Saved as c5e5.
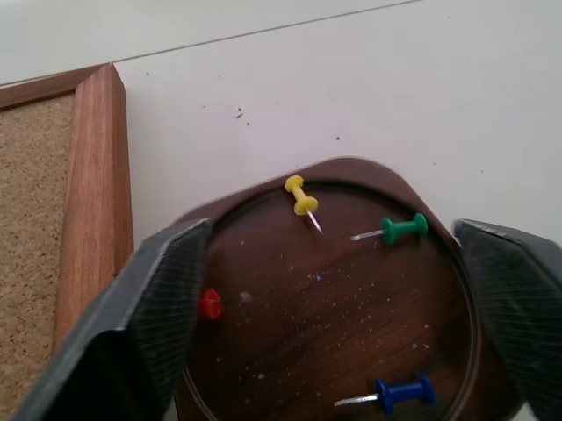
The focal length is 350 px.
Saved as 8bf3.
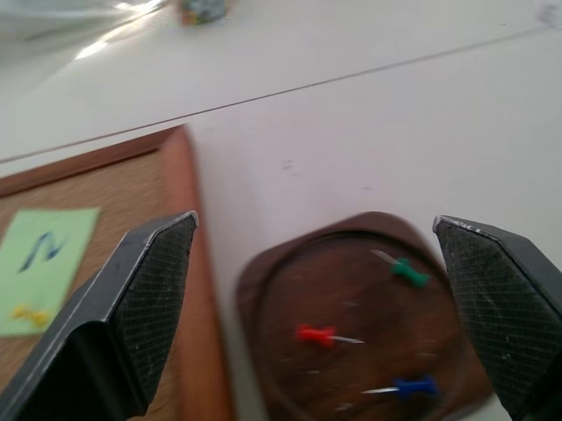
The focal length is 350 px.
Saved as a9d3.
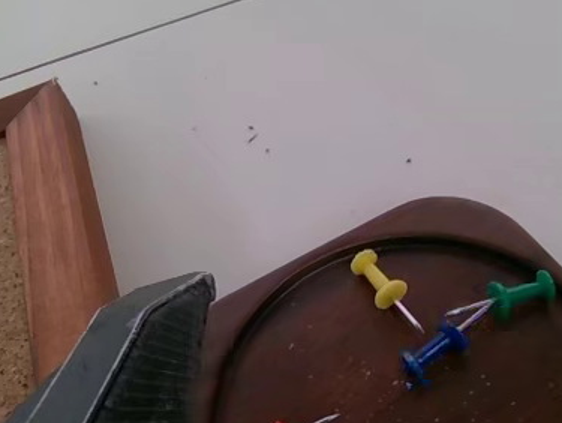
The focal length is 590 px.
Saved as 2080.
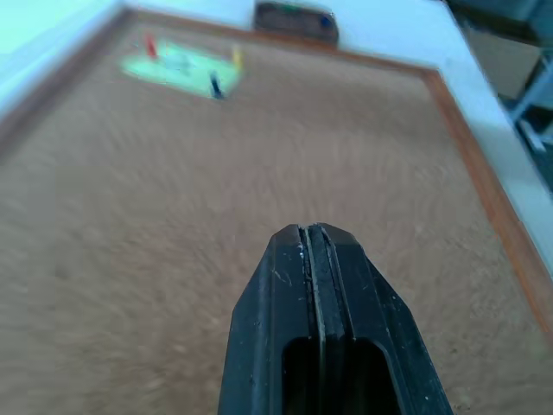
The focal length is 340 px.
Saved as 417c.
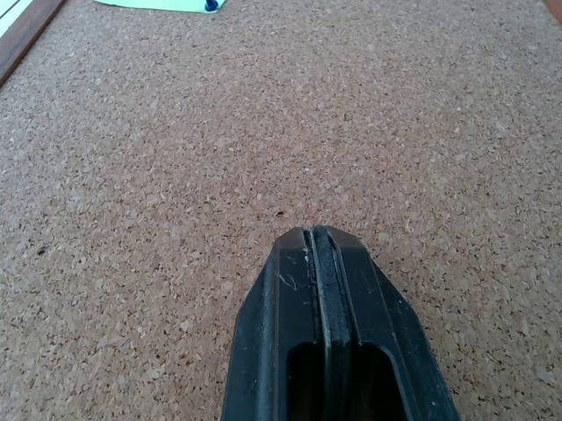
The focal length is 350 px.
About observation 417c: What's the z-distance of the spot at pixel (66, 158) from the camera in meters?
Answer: 0.136
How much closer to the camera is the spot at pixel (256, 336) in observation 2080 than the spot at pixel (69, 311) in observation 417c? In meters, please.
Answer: 0.043
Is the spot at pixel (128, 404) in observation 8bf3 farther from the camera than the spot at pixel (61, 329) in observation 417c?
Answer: no
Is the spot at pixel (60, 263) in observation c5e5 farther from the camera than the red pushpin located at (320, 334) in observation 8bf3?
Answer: no
